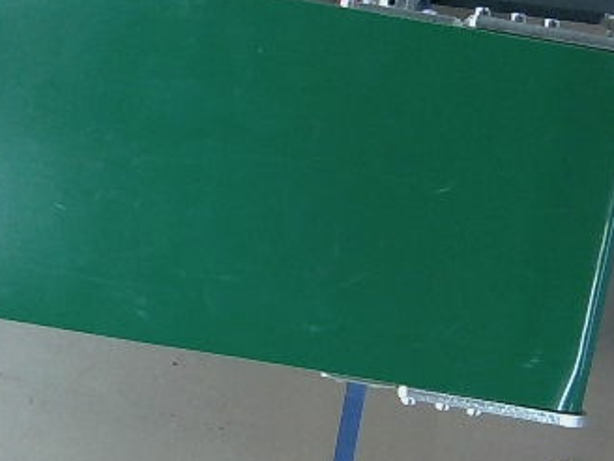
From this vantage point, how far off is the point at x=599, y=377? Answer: 43.3 cm
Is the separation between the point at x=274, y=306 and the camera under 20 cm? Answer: No
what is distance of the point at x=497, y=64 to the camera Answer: 35.1 cm
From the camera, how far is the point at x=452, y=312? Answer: 36.0 cm
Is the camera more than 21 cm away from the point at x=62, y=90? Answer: Yes
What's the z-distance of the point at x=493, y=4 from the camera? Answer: 36.6 cm
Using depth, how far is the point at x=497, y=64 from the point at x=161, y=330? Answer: 17.4 cm
